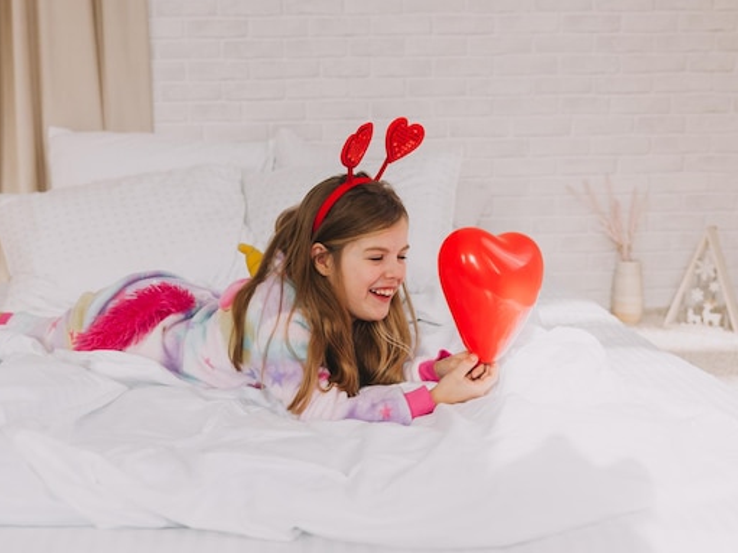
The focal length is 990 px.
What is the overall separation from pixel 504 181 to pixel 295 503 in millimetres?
2415

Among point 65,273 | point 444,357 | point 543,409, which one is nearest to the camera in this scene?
point 543,409

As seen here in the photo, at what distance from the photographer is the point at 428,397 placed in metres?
1.57

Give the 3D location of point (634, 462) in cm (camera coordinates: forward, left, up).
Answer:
(124, -33, -23)

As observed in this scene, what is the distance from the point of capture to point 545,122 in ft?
11.2

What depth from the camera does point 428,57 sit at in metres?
3.34

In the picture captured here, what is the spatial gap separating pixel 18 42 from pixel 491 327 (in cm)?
219

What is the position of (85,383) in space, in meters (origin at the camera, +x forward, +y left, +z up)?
(1.60, 0.46, -0.17)

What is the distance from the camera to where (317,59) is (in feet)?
10.9

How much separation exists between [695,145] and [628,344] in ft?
5.64

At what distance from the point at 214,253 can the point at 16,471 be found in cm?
117

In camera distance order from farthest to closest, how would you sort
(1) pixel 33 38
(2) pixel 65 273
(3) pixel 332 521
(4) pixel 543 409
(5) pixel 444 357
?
1. (1) pixel 33 38
2. (2) pixel 65 273
3. (5) pixel 444 357
4. (4) pixel 543 409
5. (3) pixel 332 521

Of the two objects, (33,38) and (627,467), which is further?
(33,38)

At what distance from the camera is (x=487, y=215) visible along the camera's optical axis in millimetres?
3457

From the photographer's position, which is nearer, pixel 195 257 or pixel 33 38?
pixel 195 257

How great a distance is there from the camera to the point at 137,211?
2.42m

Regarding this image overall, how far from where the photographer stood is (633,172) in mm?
3484

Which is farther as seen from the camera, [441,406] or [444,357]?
[444,357]

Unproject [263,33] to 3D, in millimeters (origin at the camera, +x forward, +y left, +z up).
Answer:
(3289, 352, 810)

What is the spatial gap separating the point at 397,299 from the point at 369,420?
1.25 feet

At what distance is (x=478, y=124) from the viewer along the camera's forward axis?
3394 mm

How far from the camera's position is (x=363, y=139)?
1.76m

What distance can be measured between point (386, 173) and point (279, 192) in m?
0.29
